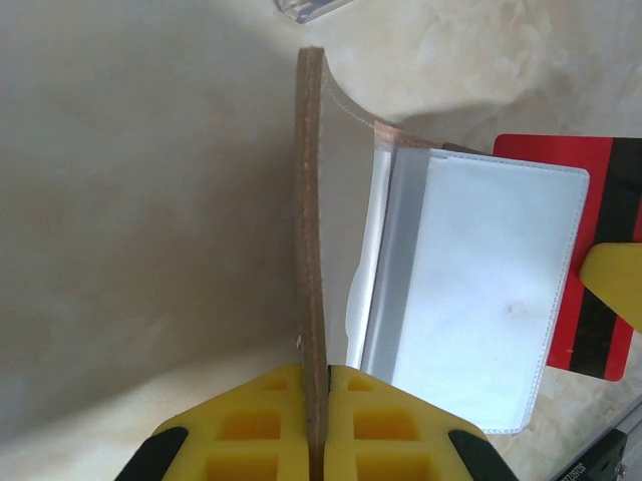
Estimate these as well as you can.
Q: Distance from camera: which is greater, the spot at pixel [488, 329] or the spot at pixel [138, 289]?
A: Given the spot at pixel [488, 329] and the spot at pixel [138, 289], the farther one from the lens is the spot at pixel [488, 329].
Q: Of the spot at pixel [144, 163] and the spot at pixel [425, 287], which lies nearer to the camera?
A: Of the two, the spot at pixel [144, 163] and the spot at pixel [425, 287], the one nearest the camera is the spot at pixel [144, 163].
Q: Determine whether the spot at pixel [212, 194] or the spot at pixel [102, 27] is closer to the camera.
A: In the depth comparison of the spot at pixel [212, 194] and the spot at pixel [102, 27], the closer one is the spot at pixel [102, 27].
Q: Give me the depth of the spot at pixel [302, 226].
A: The distance between the camera and the spot at pixel [302, 226] comes out to 3 in.
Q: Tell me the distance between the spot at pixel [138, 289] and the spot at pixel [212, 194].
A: As the crow flies, the spot at pixel [138, 289] to the spot at pixel [212, 194] is 1 in.
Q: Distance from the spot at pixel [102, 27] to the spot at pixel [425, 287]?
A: The straight-line distance between the spot at pixel [425, 287] and the spot at pixel [102, 27] is 4 in.
